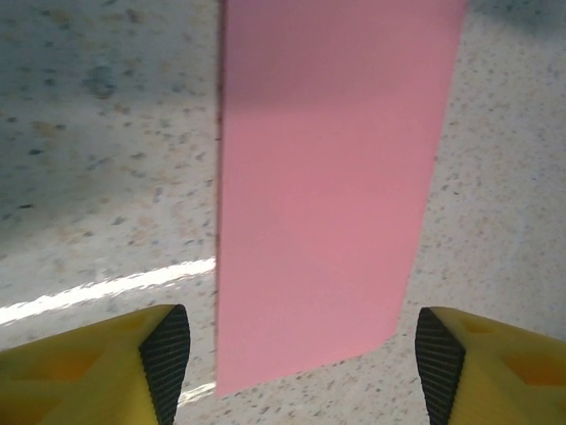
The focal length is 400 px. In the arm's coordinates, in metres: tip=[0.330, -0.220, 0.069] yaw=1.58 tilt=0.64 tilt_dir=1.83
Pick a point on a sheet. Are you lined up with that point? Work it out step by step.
Sheet: pixel (327, 170)
Spot straight below the gripper: (205, 235)
Offset right in the image ~ 0.053 m
Offset up in the image ~ 0.015 m
Image right, in the arm's axes = (cos(yaw), sin(yaw)) = (cos(1.58), sin(1.58)) = (-0.009, 1.000)
Image up, in the arm's axes = (-sin(yaw), cos(yaw)) = (-1.000, -0.009)
Move = offset right * image right + offset up * image up = 0.053 * (-0.009, 1.000) + 0.015 * (-1.000, -0.009) = (-0.015, 0.053) m
New position = tip + move = (0.330, -0.220) + (-0.015, 0.053) = (0.315, -0.167) m
Distance to move = sqrt((-0.015)**2 + 0.053**2) = 0.055 m
Lined up (within 0.02 m)? 0.055 >= 0.02, so no
